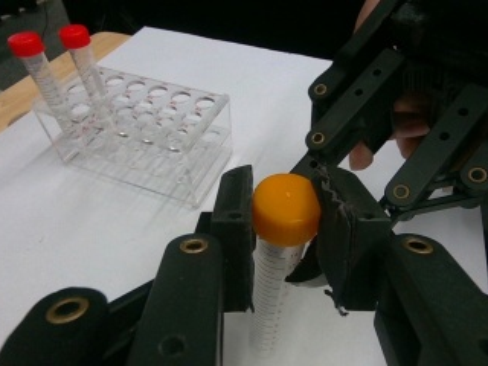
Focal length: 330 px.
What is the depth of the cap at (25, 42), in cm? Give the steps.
Real size ≈ 1.9 cm
Edge pixels: (25, 32), (25, 57)
Size in pixels = 57 - 32 = 25 px
Distance from the camera = focal length · real size / size in pixels = 330 · 1.9 / 25 = 25.1 cm
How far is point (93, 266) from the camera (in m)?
0.263
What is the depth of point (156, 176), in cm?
31.8
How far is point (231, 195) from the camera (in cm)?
8.6
